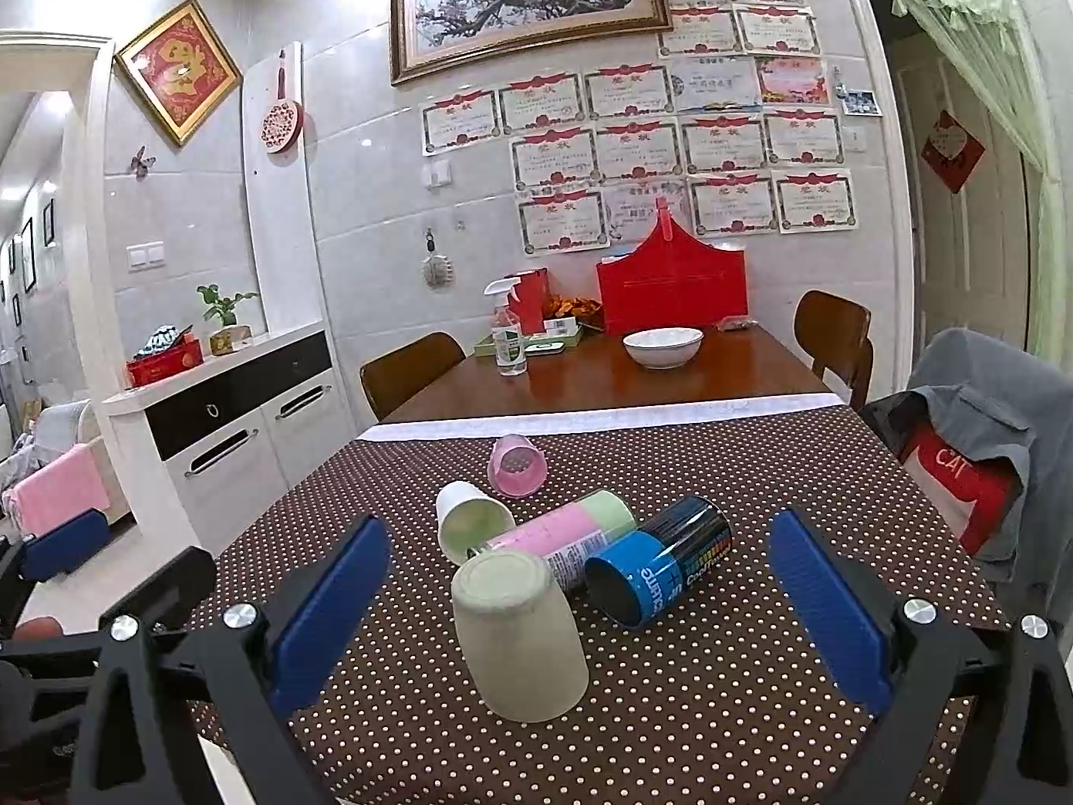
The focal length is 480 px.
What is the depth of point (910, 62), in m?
1.594
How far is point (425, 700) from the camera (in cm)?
27.3
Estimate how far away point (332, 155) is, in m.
1.488
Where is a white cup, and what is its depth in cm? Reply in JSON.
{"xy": [519, 637], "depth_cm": 23.6}
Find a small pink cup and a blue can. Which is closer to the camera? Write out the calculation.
Small pink cup: pixel (519, 465), depth ≈ 54.9 cm
Blue can: pixel (639, 573), depth ≈ 31.2 cm
Comparison: 31.2 < 54.9
Answer: blue can
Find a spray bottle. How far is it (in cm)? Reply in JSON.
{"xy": [506, 326], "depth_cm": 106.8}
